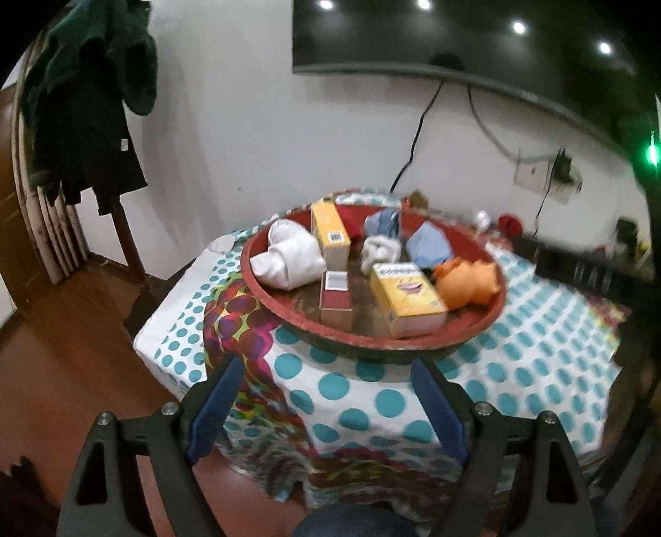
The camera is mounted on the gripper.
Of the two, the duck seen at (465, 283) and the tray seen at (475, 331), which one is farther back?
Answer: The duck sits farther back.
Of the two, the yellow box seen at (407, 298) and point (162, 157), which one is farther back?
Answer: Point (162, 157) sits farther back.
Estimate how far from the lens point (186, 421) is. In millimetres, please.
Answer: It's about 64 mm away.
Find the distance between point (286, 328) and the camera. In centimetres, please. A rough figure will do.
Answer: Its depth is about 24 cm.
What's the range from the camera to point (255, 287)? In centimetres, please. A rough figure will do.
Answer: I'd say 23 cm.
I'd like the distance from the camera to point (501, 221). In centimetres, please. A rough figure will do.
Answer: Around 44 cm.
